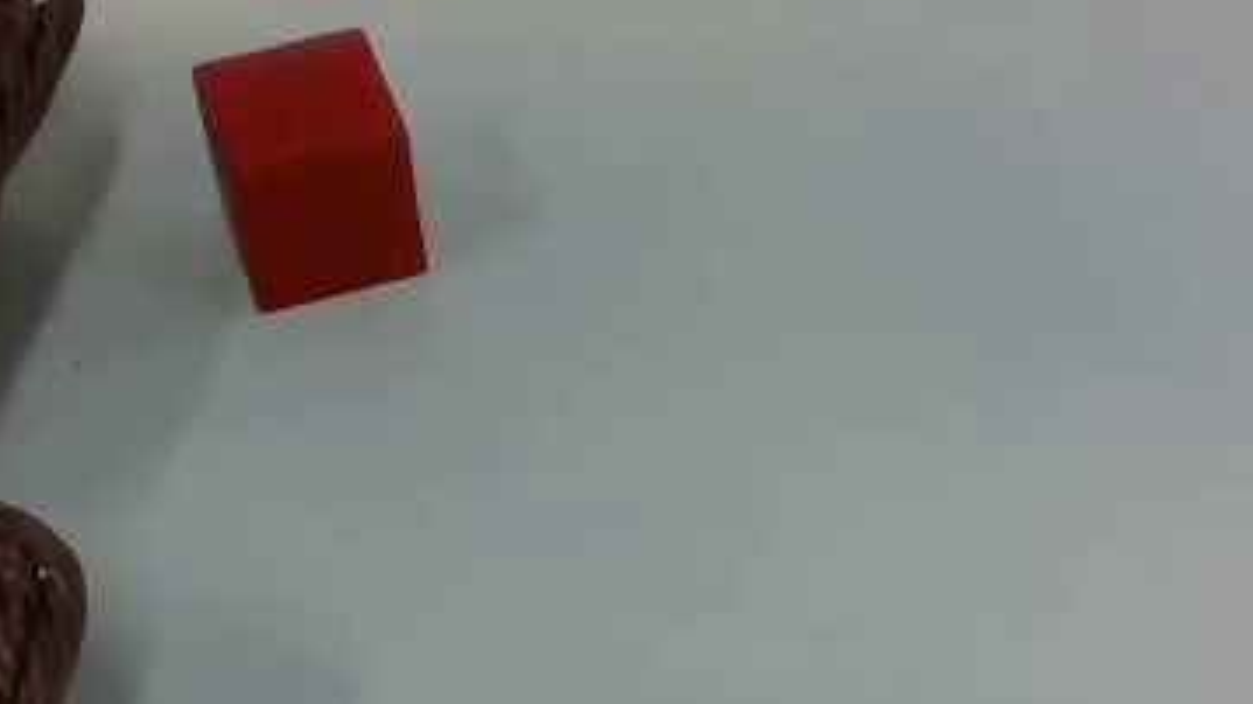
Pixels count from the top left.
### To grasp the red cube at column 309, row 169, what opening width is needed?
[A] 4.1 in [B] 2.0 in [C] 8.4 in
B

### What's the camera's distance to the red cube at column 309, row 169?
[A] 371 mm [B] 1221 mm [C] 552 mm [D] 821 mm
C

